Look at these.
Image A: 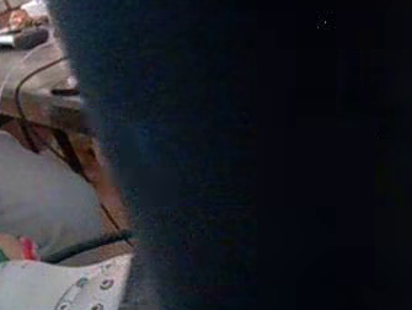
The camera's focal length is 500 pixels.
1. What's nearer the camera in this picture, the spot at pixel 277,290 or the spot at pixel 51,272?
The spot at pixel 277,290.
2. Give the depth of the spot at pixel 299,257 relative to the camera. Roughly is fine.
Around 62 millimetres.
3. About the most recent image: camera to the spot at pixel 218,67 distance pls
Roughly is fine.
Around 51 millimetres.
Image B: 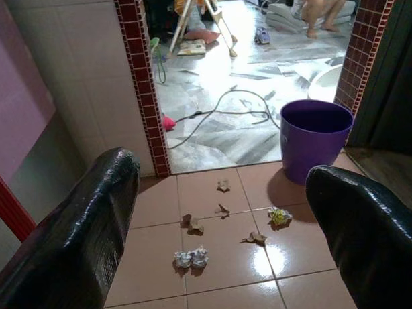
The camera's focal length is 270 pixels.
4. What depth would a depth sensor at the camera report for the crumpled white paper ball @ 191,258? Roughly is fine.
Around 892 millimetres.
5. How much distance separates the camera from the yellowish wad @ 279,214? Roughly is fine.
Around 998 millimetres.
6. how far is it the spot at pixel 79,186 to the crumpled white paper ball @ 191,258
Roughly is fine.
Around 887 millimetres.
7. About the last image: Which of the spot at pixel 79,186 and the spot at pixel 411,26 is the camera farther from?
The spot at pixel 411,26.
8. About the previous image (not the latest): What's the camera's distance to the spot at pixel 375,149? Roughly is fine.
Around 53 millimetres.
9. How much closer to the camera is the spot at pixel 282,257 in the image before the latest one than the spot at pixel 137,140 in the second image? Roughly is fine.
1058 millimetres.
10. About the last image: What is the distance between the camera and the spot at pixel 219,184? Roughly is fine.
Around 1170 millimetres.
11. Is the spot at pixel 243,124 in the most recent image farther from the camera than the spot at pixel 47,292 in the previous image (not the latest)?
Yes.
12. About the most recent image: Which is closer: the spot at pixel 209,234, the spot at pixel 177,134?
The spot at pixel 209,234.
